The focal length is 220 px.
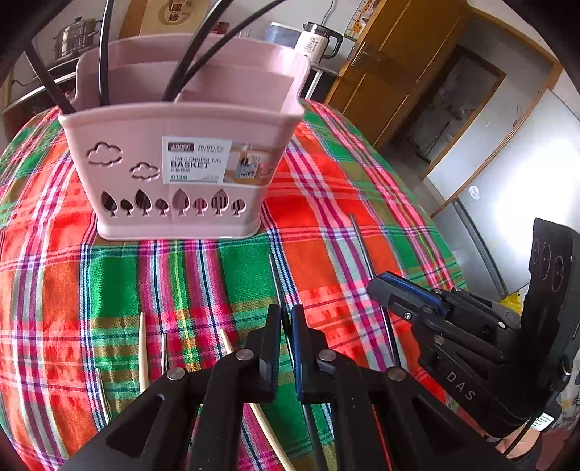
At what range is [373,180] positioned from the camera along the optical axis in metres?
0.310

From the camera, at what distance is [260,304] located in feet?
0.514

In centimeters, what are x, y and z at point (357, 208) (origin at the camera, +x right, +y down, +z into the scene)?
(8.2, -5.3, 25.1)

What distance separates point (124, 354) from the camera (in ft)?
0.340

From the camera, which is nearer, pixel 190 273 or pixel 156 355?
pixel 156 355

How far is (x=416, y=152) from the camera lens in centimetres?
286.0

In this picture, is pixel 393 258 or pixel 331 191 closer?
pixel 393 258

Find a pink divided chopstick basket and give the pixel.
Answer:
[174, 174]

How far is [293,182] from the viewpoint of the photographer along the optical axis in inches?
9.37

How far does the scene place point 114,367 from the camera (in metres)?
0.096

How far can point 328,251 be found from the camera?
0.202 m

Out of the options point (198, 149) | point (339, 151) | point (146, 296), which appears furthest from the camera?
point (339, 151)

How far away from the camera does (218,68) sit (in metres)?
0.097

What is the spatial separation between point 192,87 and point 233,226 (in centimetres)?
11.0

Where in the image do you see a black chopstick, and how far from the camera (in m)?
(276, 279), 0.168 m

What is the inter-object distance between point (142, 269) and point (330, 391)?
0.144m

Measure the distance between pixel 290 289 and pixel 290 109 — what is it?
0.418 ft

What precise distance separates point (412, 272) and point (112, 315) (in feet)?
0.953

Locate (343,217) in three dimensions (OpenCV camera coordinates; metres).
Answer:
(0.060, -0.038, 0.233)
